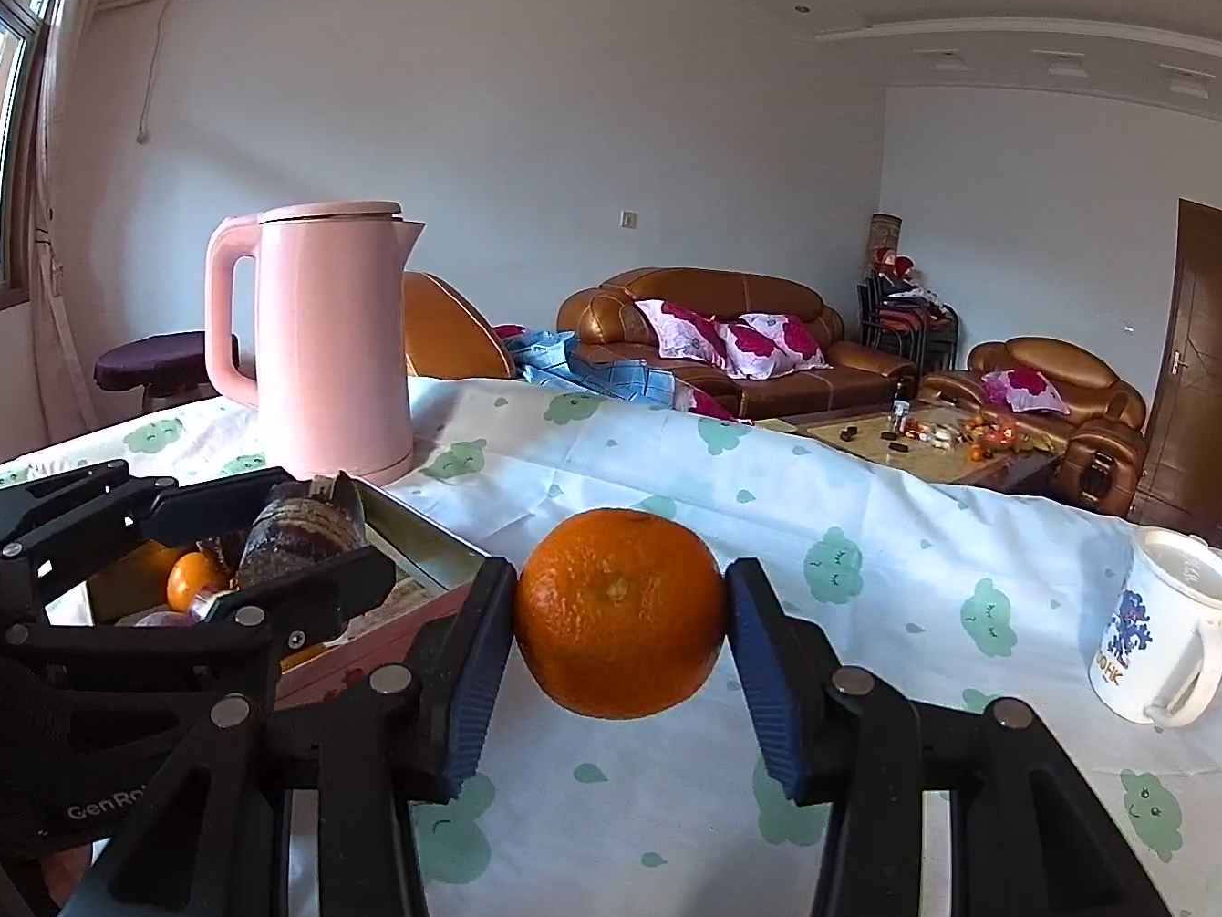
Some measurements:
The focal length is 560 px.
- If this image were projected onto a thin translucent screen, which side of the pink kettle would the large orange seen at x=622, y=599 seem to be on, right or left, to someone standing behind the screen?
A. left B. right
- A
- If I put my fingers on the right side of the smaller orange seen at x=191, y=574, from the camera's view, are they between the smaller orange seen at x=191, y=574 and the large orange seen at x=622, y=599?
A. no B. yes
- B
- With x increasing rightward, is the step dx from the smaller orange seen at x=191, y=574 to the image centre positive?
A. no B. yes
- B
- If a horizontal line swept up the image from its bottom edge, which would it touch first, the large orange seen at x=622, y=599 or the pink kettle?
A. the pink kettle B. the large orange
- B
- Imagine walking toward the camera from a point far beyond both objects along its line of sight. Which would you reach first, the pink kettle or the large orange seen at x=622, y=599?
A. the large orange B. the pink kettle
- B
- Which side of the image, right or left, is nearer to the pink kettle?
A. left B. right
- A
